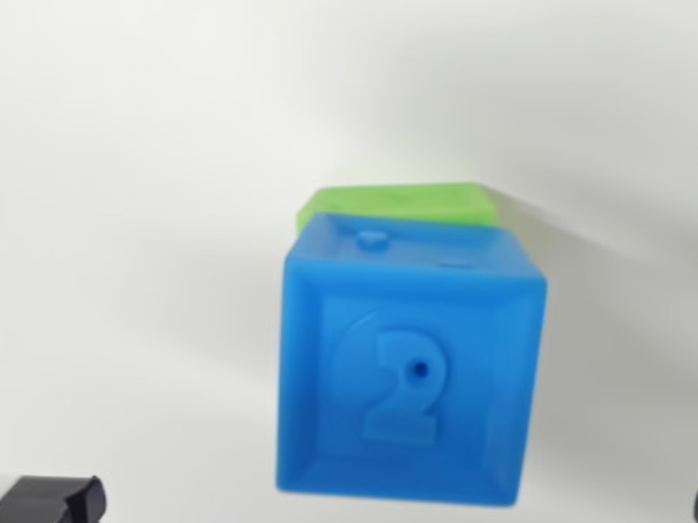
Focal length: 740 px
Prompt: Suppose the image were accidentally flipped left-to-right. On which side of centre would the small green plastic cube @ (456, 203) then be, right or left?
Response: Left.

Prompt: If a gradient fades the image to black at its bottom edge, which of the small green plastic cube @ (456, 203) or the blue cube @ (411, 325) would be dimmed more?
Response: The blue cube.

